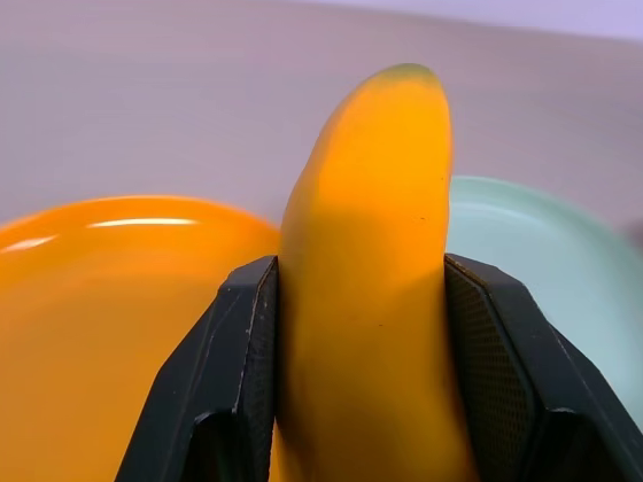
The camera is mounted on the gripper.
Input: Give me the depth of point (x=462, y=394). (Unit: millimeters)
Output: 80 mm
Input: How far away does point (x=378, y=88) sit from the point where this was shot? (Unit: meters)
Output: 0.11 m
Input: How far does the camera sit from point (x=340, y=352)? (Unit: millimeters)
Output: 77 mm
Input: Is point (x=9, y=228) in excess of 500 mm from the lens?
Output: nope
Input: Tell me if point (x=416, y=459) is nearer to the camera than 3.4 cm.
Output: nope
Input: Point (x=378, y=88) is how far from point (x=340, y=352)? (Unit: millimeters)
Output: 66 mm
